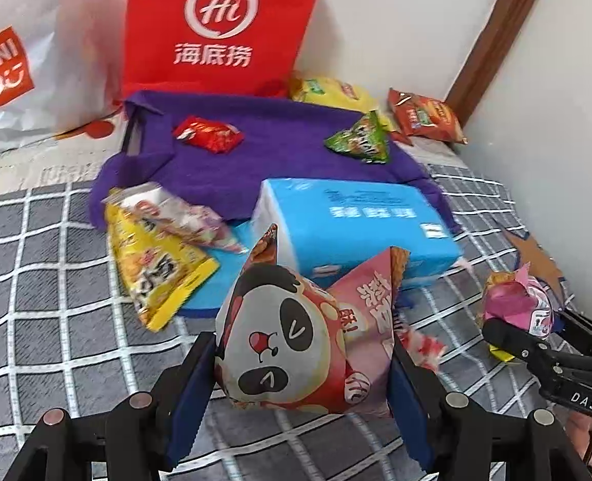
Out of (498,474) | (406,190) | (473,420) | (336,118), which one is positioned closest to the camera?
(473,420)

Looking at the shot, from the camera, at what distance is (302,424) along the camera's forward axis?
0.552 feet

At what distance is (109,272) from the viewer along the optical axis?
201 mm

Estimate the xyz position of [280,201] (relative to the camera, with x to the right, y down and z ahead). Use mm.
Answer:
(-11, -26, 216)

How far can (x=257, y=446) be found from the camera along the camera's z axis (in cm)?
15.0

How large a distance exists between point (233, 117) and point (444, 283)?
32.2cm

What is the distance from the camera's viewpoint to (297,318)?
0.297ft

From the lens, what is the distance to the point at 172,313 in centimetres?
19.3

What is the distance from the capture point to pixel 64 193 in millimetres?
225

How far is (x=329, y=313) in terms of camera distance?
0.096m

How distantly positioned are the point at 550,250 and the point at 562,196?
115mm

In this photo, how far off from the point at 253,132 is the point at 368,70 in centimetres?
32.3

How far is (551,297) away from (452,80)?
1.771 ft

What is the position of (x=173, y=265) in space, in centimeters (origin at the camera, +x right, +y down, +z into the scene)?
(-8.0, 1.6, 19.6)

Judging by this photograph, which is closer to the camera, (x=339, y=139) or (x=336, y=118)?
(x=339, y=139)

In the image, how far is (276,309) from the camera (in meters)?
0.091

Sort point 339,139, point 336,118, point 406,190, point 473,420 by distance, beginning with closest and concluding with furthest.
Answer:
point 473,420, point 406,190, point 339,139, point 336,118

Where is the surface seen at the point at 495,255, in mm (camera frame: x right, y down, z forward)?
(260, 16, 355)

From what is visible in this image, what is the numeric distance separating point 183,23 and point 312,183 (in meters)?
0.264

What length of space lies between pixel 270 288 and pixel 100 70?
38.9 centimetres

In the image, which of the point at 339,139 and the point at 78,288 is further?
the point at 339,139

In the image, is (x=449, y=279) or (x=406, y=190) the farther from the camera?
(x=449, y=279)

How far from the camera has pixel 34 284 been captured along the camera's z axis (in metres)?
0.170
